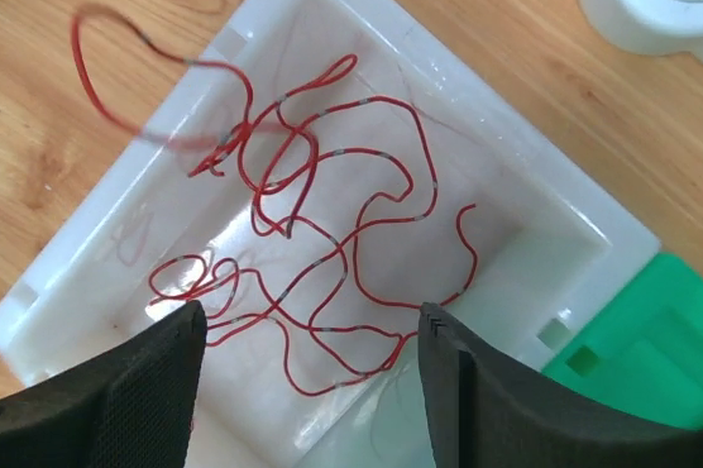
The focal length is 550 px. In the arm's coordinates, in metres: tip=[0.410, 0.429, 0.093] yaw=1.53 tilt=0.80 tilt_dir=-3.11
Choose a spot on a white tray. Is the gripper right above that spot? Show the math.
White tray: pixel (282, 461)
Going straight down, the gripper lands at: (333, 280)
Offset right in the picture ≈ -0.022 m
Offset up in the picture ≈ -0.077 m
Picture right, in the arm's axes = (cos(yaw), sin(yaw)) = (cos(1.53), sin(1.53)) = (0.041, 0.999)
Picture up, in the arm's axes = (-sin(yaw), cos(yaw)) = (-0.999, 0.041)
Move = offset right * picture right + offset up * picture up = -0.022 * (0.041, 0.999) + (-0.077) * (-0.999, 0.041) = (0.076, -0.025) m
New position = tip + move = (0.410, 0.429) + (0.076, -0.025) = (0.486, 0.404) m
Distance to move = sqrt(0.076^2 + (-0.025)^2) = 0.080 m
Lined up (within 0.02 m)? 0.080 >= 0.02, so no
